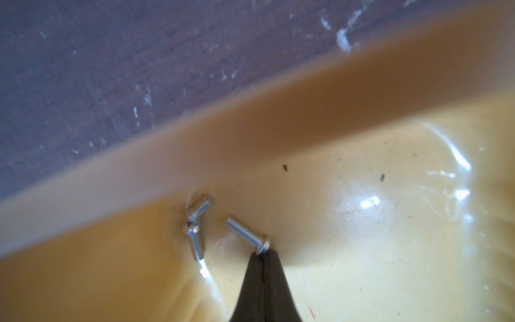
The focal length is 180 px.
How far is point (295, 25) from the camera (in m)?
0.068
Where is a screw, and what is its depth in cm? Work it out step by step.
Location: (258, 242)
Opposite edges: (232, 216), (267, 250)
Size in the image = √((267 − 232)² + (250 − 216)²) = 49 px
True size ≈ 2.4 cm
Distance = focal length × true size ÷ size in the image = 180 × 2.4 ÷ 49 = 8.8 cm
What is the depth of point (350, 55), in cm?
6.8
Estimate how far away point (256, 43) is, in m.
0.071
